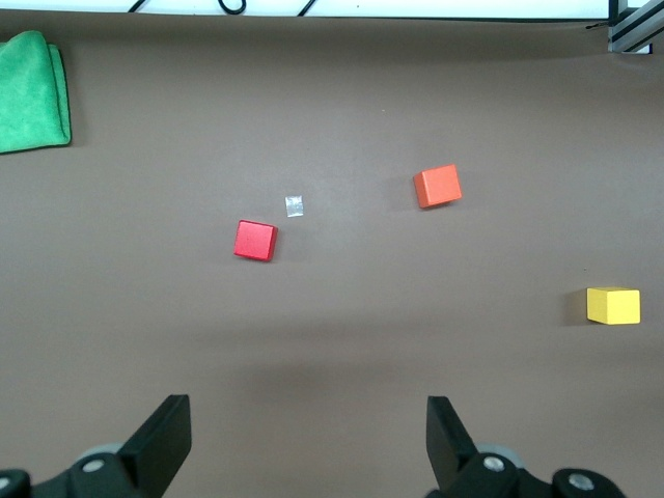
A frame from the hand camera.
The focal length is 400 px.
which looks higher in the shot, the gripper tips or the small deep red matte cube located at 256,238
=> In the shot, the small deep red matte cube located at 256,238 appears higher than the gripper tips.
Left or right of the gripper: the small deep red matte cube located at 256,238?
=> To grasp the small deep red matte cube located at 256,238, the jaws have to slide left.
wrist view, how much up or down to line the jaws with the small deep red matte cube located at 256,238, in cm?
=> In the eye-in-hand camera, the up/down gap between the gripper's aim and the small deep red matte cube located at 256,238 is 4.9 centimetres up.
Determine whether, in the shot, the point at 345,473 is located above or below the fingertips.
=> In the shot, the point at 345,473 is below the fingertips.
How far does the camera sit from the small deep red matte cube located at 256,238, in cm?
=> The camera sees the small deep red matte cube located at 256,238 at a depth of 55.4 centimetres.
